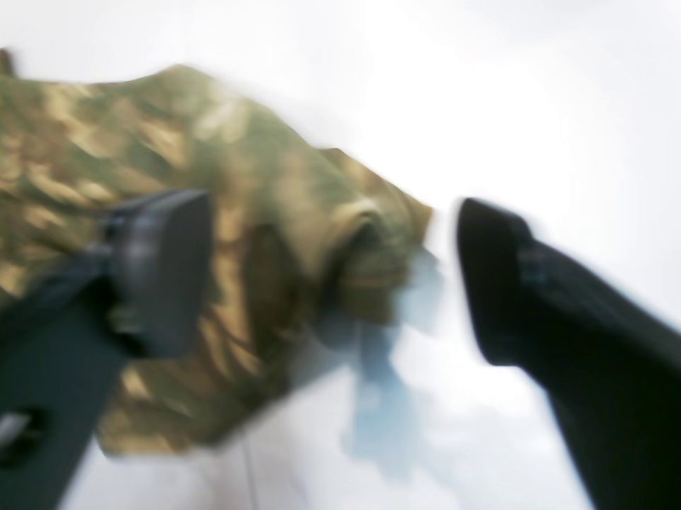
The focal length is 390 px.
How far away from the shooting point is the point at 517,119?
0.661 ft

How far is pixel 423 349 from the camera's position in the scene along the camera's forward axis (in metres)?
0.21

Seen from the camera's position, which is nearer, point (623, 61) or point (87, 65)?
point (623, 61)

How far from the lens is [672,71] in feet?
0.60

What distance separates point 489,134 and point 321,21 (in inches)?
4.98

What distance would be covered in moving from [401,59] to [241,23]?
0.382ft

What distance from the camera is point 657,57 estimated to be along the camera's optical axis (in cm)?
18.4

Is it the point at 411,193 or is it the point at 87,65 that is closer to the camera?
the point at 411,193

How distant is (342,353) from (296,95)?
16.1 cm

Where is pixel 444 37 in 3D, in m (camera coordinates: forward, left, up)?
(0.216, -0.057, 0.120)

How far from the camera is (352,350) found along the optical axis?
0.22 m

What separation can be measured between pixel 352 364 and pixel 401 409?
0.04 meters

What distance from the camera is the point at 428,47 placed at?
0.22 meters

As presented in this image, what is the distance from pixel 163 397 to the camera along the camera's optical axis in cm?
24.8

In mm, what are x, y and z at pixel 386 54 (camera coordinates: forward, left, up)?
(226, -27, 116)

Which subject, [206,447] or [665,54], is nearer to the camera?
[665,54]

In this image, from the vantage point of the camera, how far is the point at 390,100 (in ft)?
0.73

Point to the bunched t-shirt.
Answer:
[52,142]
